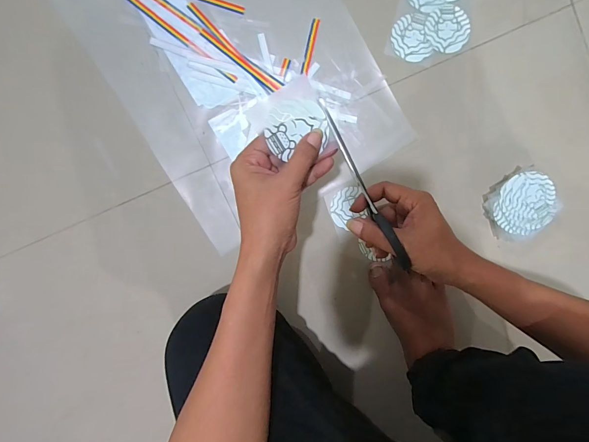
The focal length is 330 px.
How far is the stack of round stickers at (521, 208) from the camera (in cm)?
50.8
